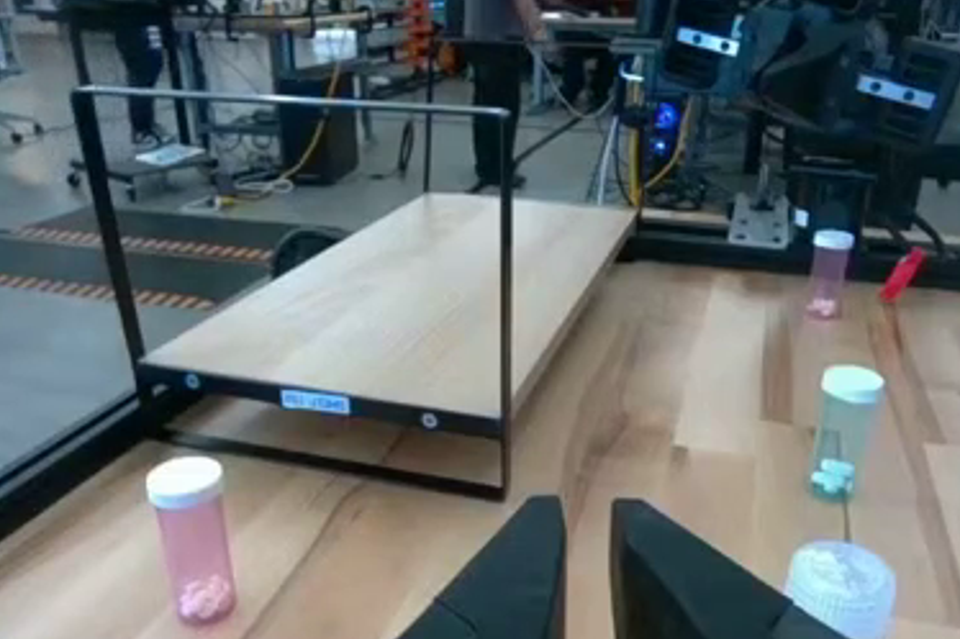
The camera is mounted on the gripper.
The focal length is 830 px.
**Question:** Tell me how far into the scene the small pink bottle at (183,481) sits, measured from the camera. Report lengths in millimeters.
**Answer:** Looks like 314 millimeters.

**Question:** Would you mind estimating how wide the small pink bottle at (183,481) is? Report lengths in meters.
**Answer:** That'd be about 0.023 meters.

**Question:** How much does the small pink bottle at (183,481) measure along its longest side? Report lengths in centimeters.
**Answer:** Roughly 6.5 centimeters at its longest.

